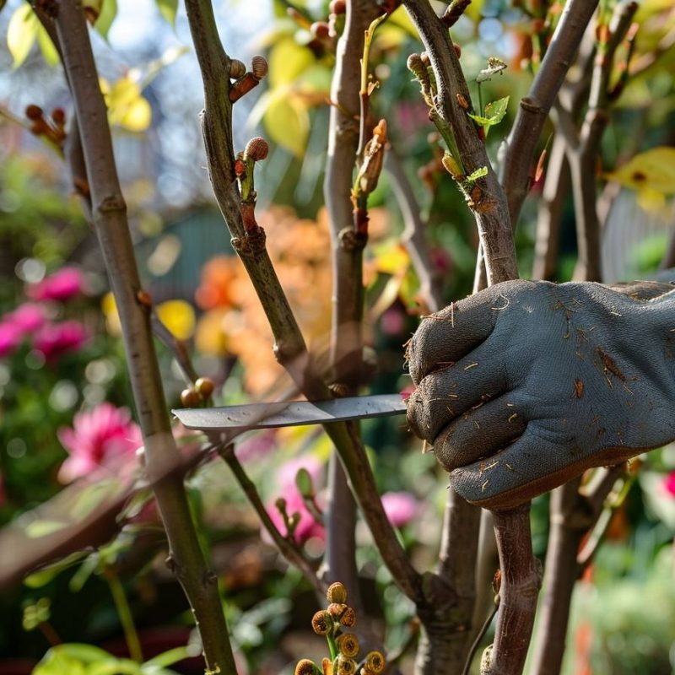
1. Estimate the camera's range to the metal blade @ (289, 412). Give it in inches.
28.3 inches
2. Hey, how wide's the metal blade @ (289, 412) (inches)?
0.5 inches
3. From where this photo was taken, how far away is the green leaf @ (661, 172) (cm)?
93.2 centimetres
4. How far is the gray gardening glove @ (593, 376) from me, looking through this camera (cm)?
68.6 centimetres
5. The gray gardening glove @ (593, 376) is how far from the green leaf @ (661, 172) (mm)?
287 millimetres
